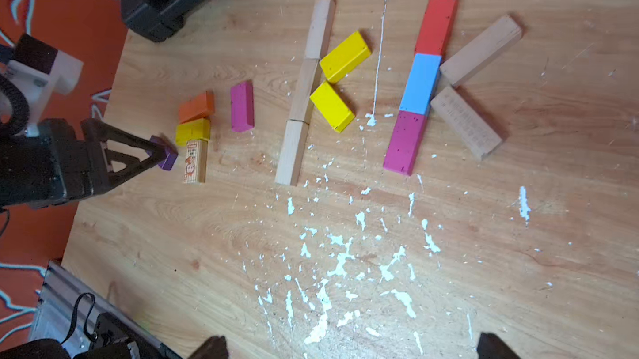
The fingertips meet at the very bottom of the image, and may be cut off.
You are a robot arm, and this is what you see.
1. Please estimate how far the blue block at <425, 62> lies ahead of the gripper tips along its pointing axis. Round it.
27 cm
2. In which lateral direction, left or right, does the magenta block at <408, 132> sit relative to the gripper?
Right
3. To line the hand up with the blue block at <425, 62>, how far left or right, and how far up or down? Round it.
7 cm to the right / 5 cm up
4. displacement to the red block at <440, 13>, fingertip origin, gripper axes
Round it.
9 cm to the right / 10 cm up / 30 cm forward
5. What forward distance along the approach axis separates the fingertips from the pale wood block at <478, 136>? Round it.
21 cm
